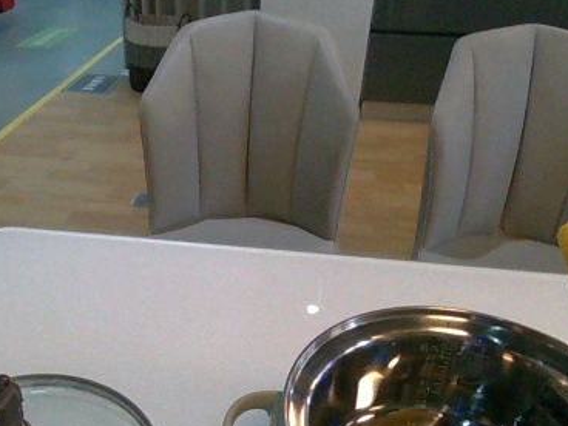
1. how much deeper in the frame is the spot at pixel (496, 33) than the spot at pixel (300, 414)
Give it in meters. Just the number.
1.07
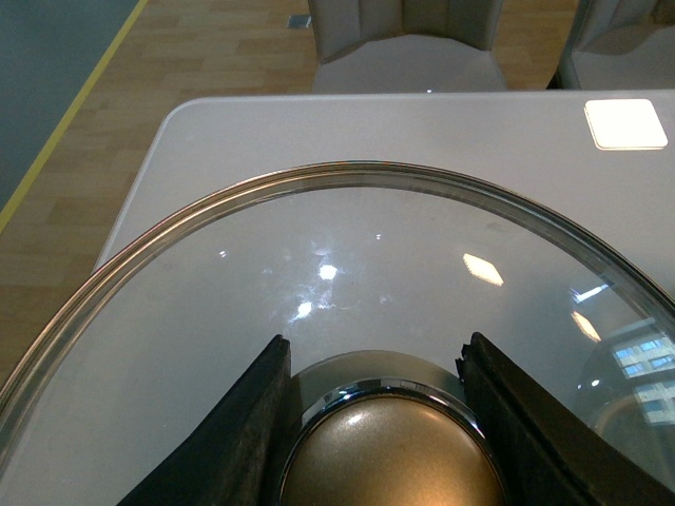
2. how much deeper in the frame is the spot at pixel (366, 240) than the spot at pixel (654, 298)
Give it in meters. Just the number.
0.04
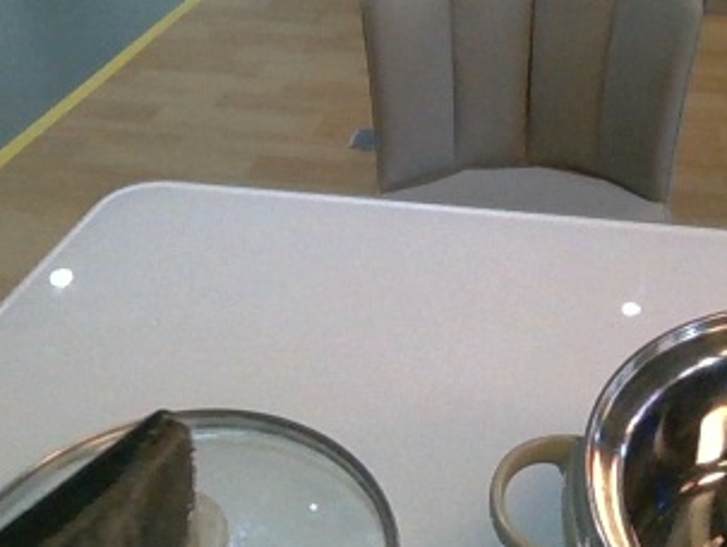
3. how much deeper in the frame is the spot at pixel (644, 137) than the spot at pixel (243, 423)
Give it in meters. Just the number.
0.79
